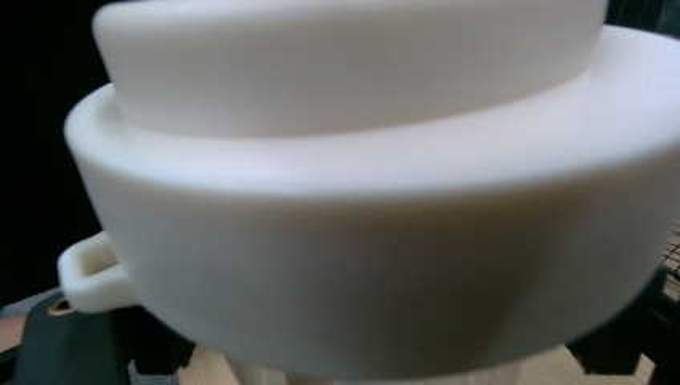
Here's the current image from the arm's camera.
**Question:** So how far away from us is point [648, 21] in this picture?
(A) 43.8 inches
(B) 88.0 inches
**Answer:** A

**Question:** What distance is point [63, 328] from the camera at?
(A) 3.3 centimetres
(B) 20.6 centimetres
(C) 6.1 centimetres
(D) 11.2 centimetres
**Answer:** C

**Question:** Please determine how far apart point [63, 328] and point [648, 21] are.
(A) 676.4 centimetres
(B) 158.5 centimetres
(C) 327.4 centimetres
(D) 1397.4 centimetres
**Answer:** B

